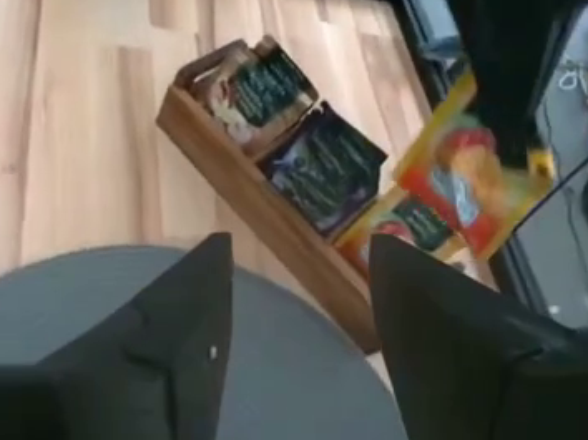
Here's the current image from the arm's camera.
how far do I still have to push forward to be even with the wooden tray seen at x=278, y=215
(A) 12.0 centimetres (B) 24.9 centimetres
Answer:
B
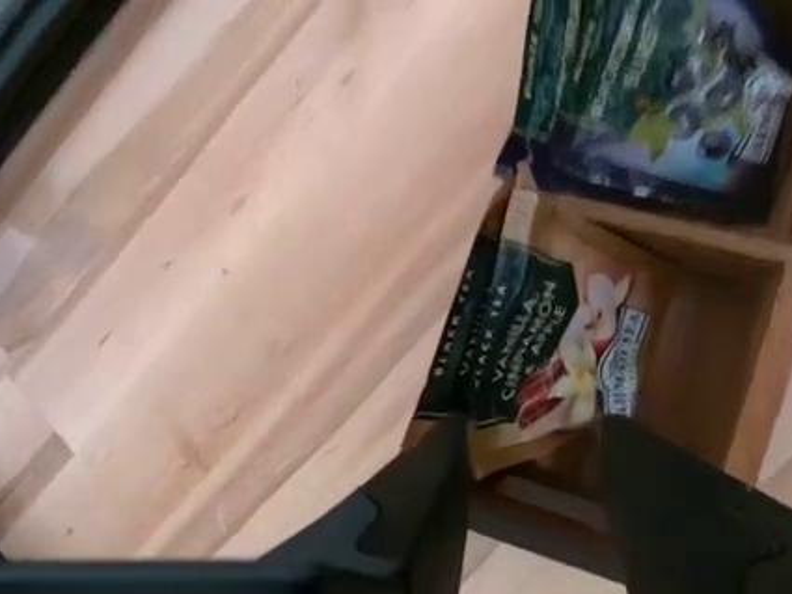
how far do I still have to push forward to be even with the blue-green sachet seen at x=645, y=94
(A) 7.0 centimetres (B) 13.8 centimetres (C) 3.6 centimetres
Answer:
A
